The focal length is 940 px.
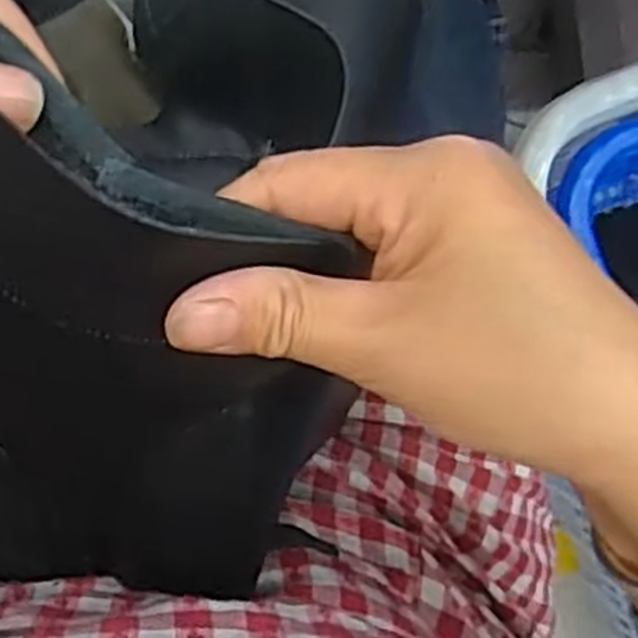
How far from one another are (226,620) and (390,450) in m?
0.190

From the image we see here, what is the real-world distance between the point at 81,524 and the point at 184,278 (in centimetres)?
9.9

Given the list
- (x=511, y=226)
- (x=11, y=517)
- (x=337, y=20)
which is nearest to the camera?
(x=511, y=226)

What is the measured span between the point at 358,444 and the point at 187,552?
0.440 ft

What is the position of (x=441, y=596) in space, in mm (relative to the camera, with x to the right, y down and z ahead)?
(45, 101, 347)

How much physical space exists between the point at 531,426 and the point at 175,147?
149 mm

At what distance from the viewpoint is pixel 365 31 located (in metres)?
0.337

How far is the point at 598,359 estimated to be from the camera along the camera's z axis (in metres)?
0.221

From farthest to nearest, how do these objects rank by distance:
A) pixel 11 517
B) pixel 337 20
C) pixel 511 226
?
pixel 337 20
pixel 11 517
pixel 511 226

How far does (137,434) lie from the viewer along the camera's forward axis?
0.858ft

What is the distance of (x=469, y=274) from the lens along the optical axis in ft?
0.721

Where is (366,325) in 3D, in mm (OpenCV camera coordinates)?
(11, 2, 229)

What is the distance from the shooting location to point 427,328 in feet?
0.736

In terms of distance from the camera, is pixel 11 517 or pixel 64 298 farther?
pixel 11 517

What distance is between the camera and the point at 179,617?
236 millimetres

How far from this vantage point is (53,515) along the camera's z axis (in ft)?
0.954

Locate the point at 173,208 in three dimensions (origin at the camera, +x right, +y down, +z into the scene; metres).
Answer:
(-0.037, -0.028, 0.235)

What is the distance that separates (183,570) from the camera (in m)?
0.302

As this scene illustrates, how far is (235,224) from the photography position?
0.239 metres

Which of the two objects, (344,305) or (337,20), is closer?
(344,305)

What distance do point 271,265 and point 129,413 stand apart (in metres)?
0.058

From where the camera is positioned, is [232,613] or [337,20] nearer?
[232,613]

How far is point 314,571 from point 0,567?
0.106 m
